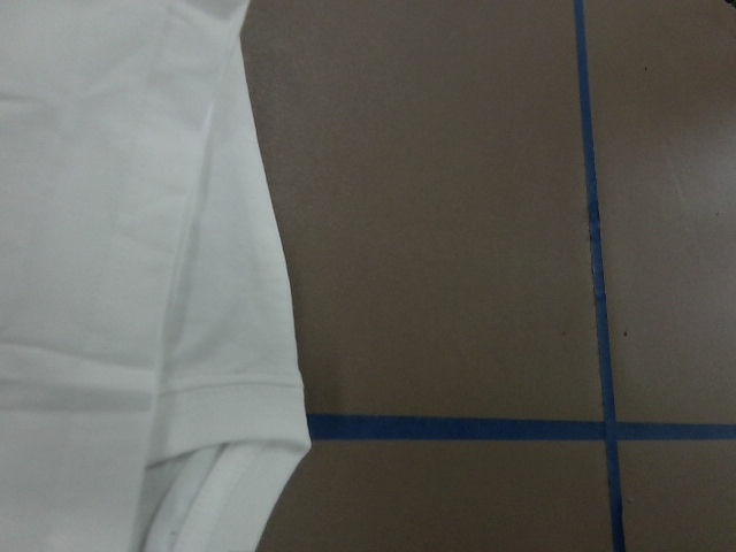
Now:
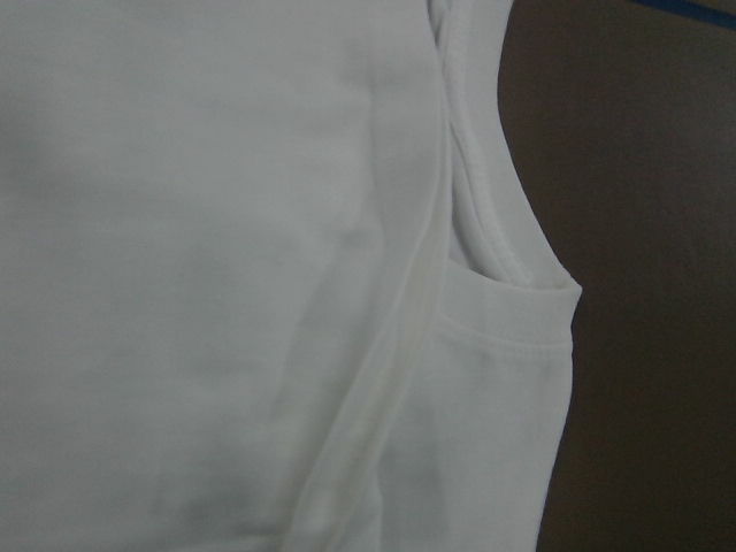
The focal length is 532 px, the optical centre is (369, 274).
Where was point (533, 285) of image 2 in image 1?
out of view
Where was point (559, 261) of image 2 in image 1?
out of view
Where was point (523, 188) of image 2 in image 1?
out of view
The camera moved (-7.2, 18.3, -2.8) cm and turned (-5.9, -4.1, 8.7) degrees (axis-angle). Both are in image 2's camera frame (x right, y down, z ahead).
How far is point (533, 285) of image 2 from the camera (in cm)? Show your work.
Same point in image 1: out of view, so can't triangulate
Estimated depth ≈ 20.6 cm
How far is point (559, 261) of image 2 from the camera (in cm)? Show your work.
Same point in image 1: out of view, so can't triangulate
Estimated depth ≈ 21.9 cm
